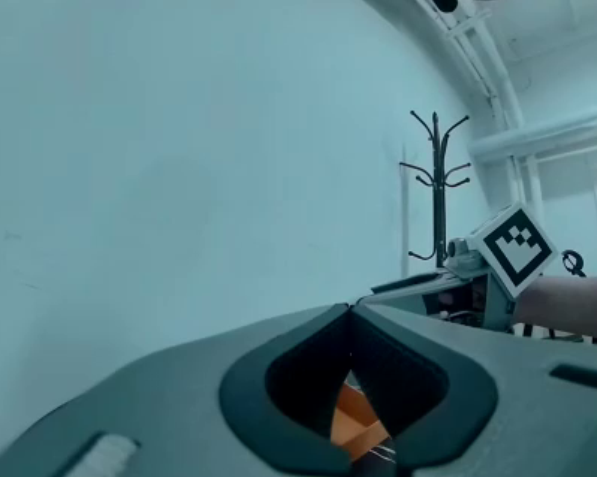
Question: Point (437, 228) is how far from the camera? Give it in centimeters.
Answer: About 83.3 cm from the camera.

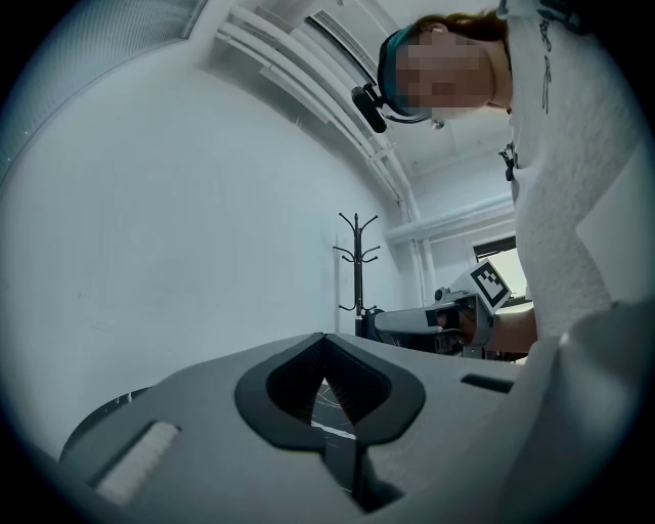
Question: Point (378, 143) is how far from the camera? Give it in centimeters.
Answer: About 147.0 cm from the camera.

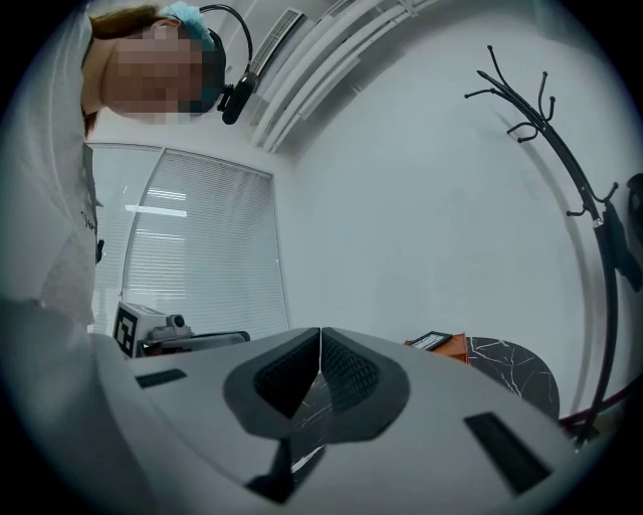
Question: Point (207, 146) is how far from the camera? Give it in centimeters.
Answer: About 106.5 cm from the camera.

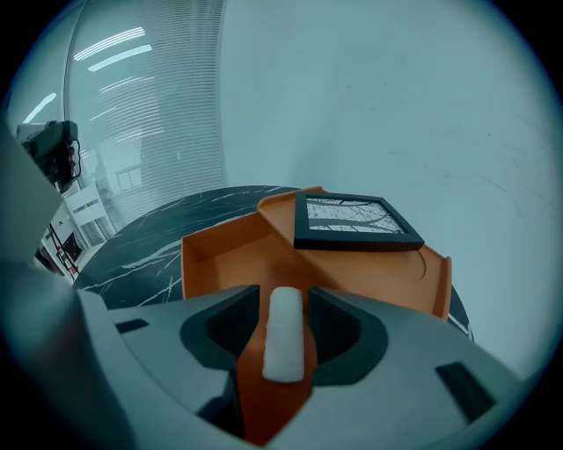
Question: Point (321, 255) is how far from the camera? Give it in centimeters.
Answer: About 12.2 cm from the camera.

